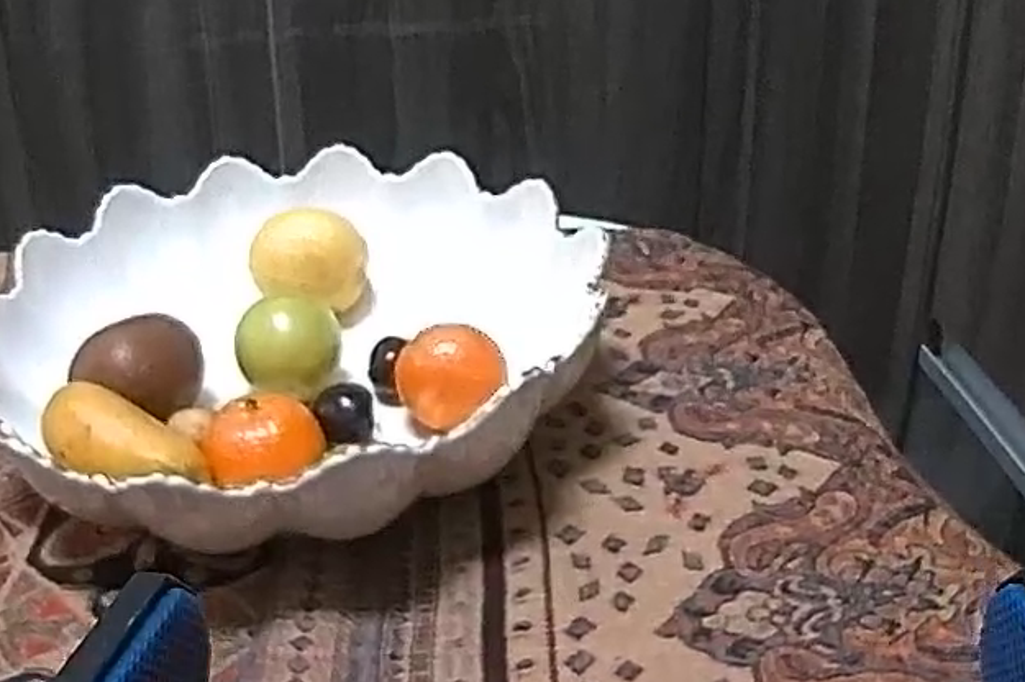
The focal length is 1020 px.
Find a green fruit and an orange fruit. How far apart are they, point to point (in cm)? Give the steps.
Green fruit: at (291, 336), depth ≈ 41.1 cm
Orange fruit: at (445, 374), depth ≈ 39.4 cm
Offset in the image plane ≈ 7.0 cm
Depth offset = 41.1 - 39.4 = 1.7 cm
Total distance = sqrt(offset in the image plane^2 + depth offset^2) = sqrt(7.0^2 + 1.7^2) = 7.2 cm
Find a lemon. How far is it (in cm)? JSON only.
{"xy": [309, 248], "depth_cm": 46.9}
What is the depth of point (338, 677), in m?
0.30
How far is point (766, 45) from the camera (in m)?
0.88
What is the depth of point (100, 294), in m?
0.46
